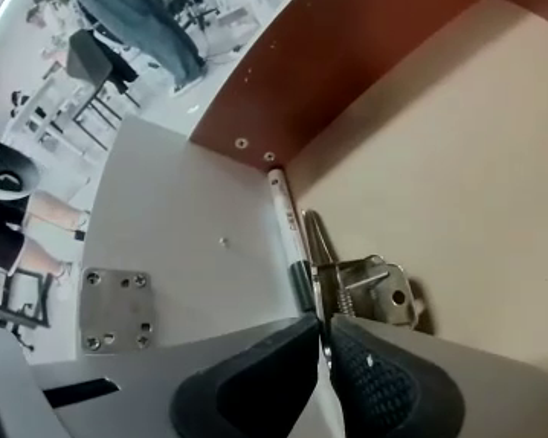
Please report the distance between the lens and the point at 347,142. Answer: 17 cm or so.
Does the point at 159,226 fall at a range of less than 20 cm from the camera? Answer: yes
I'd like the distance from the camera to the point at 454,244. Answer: About 10 cm.
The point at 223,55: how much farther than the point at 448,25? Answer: The point at 223,55 sits 127 cm further back.
